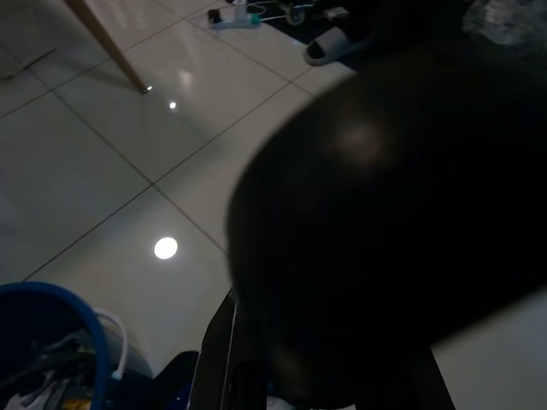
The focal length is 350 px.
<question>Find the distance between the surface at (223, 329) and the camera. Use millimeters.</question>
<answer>about 81 millimeters</answer>
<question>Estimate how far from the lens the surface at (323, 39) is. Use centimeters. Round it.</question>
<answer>about 116 centimeters</answer>
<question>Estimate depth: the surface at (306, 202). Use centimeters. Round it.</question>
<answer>about 7 centimeters</answer>
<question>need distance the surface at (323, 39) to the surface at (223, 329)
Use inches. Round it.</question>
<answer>about 49 inches</answer>
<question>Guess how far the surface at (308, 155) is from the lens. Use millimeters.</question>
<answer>about 75 millimeters</answer>
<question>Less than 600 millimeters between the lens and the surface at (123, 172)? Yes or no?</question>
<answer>no</answer>
